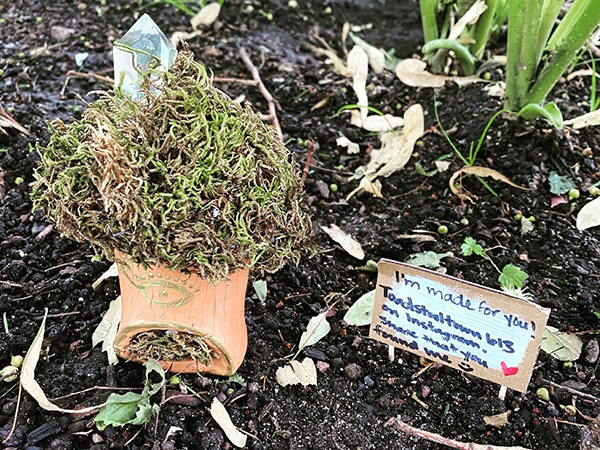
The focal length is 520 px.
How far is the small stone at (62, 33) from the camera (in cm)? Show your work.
Endpoints: (51, 28), (74, 33)
Physical size ≈ 1.9 cm
Size in pixels = √((74 − 51)² + (33 − 28)²) = 24 px
Distance from the camera = focal length × physical size ÷ size in pixels = 520 × 1.9 ÷ 24 = 41.2 cm
